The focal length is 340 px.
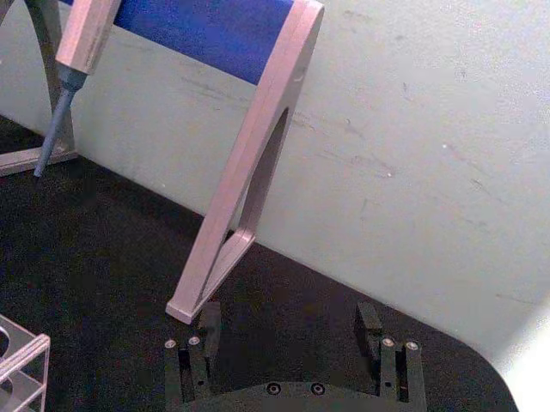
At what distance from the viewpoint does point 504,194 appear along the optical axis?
0.357 metres

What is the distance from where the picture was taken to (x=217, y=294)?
1.130 ft

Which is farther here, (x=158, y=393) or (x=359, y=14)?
(x=359, y=14)

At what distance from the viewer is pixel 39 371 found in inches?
6.79

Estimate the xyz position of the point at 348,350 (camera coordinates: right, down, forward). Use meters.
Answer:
(0.076, 0.146, 0.341)

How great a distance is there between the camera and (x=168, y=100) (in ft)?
1.415

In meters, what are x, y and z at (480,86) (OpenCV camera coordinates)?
(0.205, -0.119, 0.331)

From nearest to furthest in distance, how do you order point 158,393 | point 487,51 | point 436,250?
point 158,393, point 487,51, point 436,250

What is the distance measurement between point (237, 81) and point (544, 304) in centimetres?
43.8

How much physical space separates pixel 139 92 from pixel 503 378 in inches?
23.32

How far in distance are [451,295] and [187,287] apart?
31.6 cm

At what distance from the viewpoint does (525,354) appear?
1.338 ft

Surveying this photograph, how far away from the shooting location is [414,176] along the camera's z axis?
1.233 ft

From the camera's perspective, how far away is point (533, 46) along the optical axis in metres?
0.309

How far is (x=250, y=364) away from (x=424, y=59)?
0.333 meters

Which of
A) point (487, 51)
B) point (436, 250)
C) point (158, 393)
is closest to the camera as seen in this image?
point (158, 393)

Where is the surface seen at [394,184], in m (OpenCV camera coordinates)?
(0.138, -0.024, 0.385)

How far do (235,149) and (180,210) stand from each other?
219 millimetres

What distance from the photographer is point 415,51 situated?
1.101ft

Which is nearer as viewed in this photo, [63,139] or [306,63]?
[306,63]

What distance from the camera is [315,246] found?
437 millimetres

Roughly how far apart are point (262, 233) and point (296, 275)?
73mm

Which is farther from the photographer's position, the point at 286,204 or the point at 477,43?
the point at 286,204
